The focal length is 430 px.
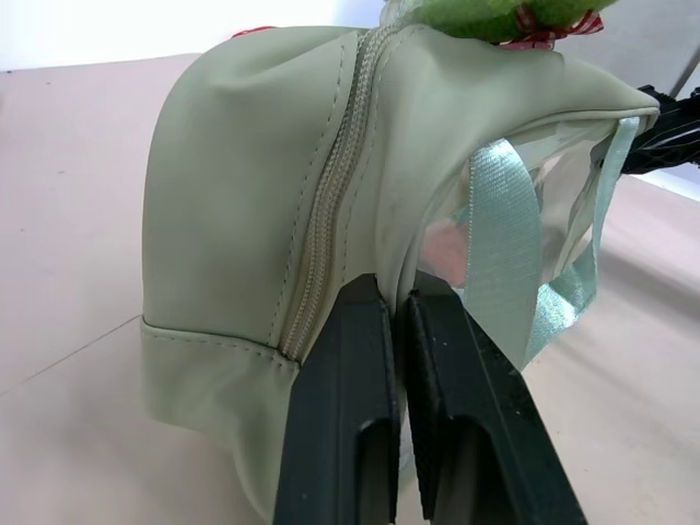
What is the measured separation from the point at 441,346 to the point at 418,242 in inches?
0.99

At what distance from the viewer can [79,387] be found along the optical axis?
190 mm

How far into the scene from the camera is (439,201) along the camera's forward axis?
0.090 m

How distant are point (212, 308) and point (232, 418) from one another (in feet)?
0.118

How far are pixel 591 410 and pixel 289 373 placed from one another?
0.650 feet

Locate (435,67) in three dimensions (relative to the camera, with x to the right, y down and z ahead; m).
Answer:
(0.019, -0.045, 0.099)

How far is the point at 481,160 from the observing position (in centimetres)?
10.1

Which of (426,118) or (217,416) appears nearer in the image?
(426,118)

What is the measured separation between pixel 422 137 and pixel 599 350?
256 millimetres

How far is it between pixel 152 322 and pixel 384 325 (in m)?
0.088

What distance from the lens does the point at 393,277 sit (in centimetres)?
8.7

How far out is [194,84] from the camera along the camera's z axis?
0.111m

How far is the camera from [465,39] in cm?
10.7

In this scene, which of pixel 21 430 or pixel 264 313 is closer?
pixel 264 313

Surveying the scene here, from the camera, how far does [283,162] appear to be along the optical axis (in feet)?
0.355

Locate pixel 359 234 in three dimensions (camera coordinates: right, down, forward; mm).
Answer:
(2, -7, 104)

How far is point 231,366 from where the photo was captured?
0.423 feet

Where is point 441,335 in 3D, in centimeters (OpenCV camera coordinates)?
(1.4, 1.2, 6.9)

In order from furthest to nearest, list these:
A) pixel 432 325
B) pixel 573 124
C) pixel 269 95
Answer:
1. pixel 573 124
2. pixel 269 95
3. pixel 432 325

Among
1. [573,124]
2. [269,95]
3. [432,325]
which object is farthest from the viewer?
[573,124]

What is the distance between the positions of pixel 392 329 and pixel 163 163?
0.077m

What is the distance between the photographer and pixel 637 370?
27.4cm
